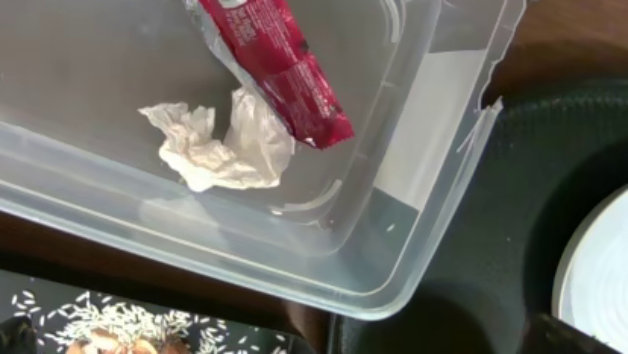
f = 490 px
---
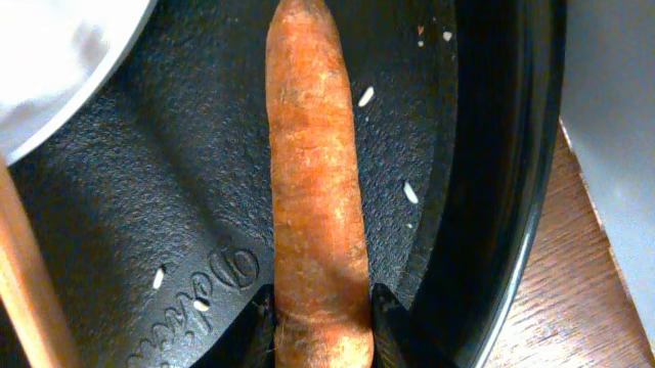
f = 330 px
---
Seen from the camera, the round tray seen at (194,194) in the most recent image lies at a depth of 95 mm.
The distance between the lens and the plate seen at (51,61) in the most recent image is 80 mm.
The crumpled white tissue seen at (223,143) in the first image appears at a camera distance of 275 mm.
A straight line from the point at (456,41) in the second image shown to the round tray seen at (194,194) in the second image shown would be 85 mm long.
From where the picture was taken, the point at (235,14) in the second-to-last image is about 264 mm away.
